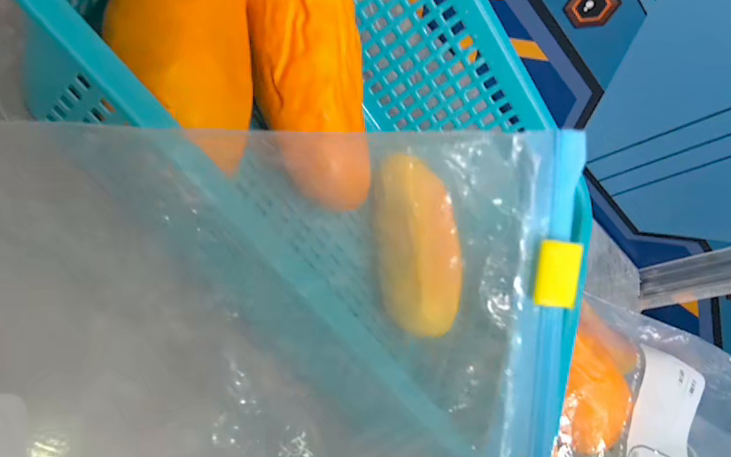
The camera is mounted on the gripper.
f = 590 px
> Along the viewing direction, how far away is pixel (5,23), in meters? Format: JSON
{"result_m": 0.287}
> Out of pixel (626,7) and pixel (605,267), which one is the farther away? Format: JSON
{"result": "pixel (605,267)"}
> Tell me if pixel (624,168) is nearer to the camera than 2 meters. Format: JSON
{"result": true}
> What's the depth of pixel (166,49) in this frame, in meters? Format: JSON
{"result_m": 0.264}
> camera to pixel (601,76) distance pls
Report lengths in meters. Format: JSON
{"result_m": 0.628}
